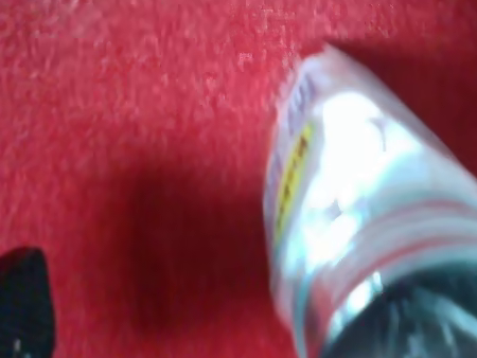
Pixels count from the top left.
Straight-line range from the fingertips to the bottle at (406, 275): 0.058 meters.
